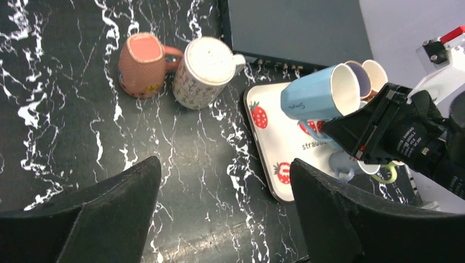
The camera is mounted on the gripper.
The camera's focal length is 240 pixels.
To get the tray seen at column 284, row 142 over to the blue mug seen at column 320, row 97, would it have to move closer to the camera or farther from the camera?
Closer.
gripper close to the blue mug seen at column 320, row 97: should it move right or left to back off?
Left.
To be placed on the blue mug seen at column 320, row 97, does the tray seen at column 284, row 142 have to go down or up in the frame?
Up.
